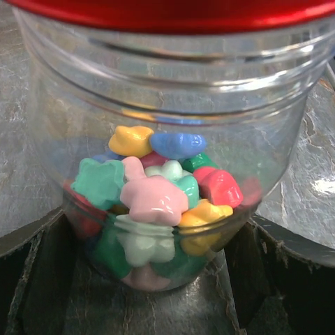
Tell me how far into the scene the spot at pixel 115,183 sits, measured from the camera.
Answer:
approx. 10 centimeters
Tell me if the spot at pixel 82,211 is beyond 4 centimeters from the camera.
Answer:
yep
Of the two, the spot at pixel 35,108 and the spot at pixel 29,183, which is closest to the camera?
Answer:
the spot at pixel 29,183
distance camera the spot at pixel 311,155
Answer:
approx. 19 centimeters
